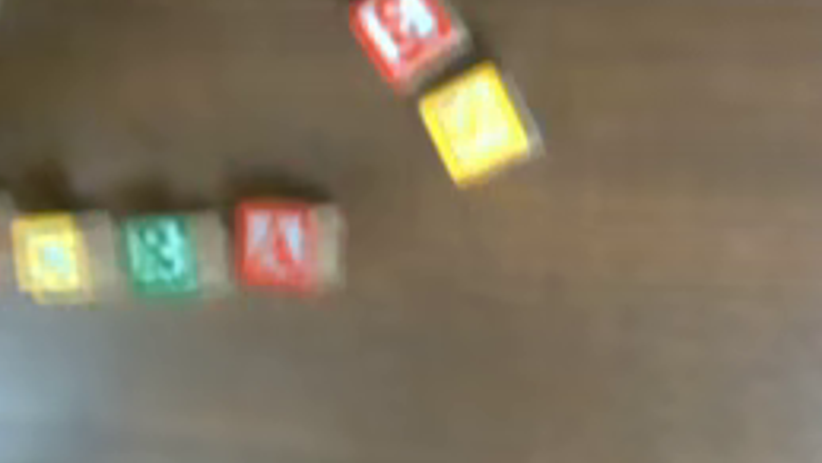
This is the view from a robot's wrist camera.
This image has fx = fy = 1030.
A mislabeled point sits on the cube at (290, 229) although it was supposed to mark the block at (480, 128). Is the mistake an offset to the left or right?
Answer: Left
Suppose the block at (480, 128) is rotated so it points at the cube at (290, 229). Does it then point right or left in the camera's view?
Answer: Left
